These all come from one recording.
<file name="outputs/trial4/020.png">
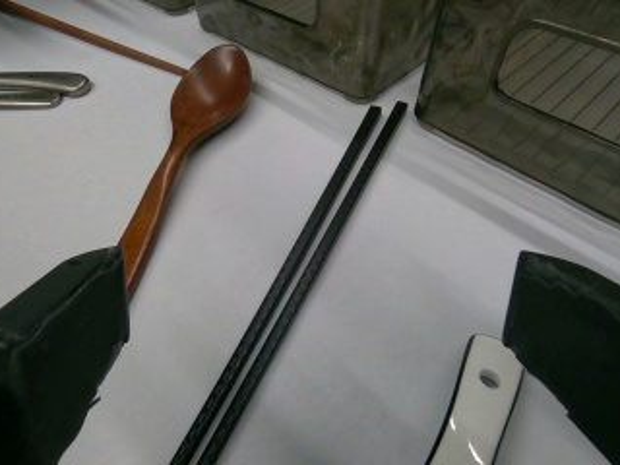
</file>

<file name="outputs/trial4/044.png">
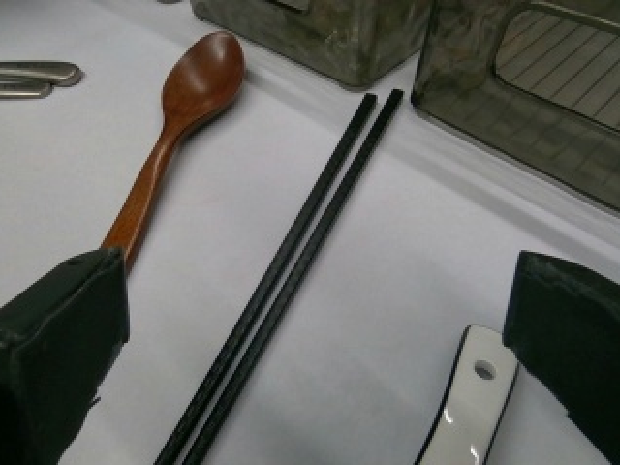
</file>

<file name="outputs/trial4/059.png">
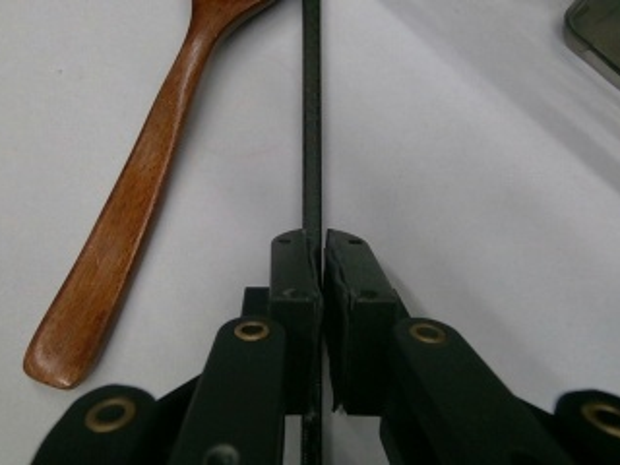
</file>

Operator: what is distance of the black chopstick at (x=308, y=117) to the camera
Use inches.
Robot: 5.1
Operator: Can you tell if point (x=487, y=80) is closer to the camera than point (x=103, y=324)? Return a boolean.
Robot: False
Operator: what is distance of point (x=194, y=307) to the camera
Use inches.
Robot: 4.3
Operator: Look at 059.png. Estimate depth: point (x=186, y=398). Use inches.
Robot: 2.5
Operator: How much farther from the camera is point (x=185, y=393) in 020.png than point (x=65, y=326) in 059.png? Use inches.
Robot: 1.5
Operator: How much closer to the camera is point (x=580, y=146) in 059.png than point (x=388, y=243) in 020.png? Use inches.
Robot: 1.5
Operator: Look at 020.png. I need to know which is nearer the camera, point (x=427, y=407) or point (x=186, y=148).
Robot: point (x=427, y=407)
